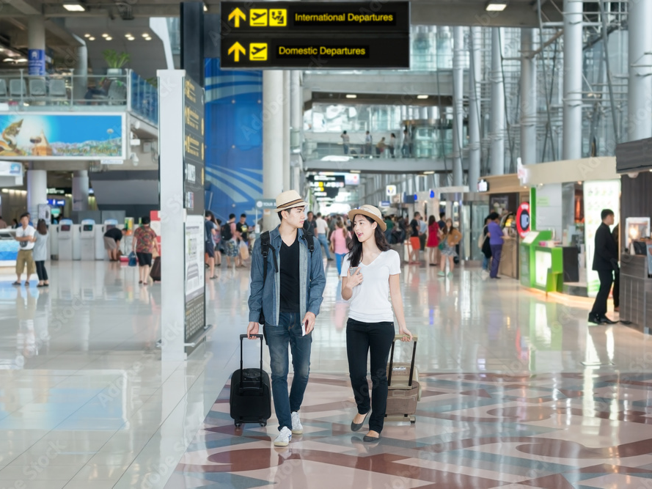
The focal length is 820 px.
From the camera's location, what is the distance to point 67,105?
23894mm

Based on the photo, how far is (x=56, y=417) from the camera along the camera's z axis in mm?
5856

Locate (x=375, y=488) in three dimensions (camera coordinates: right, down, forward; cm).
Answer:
(26, 128, 430)

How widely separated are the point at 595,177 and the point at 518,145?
21.7 metres

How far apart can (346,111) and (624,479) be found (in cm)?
5324

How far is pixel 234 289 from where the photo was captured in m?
16.4

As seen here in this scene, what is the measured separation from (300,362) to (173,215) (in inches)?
140

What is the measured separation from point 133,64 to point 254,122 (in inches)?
259

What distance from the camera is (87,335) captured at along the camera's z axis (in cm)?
1008

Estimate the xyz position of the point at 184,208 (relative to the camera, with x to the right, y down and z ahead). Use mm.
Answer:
(-1427, -362, 8290)

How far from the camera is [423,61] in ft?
143

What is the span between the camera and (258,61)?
28.6 ft

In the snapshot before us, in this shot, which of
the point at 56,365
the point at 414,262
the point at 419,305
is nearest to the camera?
the point at 56,365

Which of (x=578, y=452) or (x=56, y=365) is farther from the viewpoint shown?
(x=56, y=365)

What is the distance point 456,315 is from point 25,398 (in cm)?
706

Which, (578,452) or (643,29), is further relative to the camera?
(643,29)

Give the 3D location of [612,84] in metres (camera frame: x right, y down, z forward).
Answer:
(6.81, -3.81, 19.57)

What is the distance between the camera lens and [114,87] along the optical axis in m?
24.2

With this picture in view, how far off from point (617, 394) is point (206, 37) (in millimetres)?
5908

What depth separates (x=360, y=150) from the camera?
44.5 metres

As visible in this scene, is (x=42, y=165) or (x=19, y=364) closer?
(x=19, y=364)

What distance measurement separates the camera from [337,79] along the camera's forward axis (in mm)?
42687

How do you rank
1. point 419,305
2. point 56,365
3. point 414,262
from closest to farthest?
1. point 56,365
2. point 419,305
3. point 414,262
